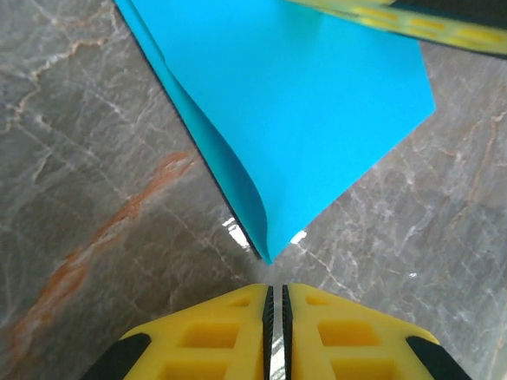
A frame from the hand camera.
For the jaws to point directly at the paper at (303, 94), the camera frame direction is up.
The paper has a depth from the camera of 10 centimetres.
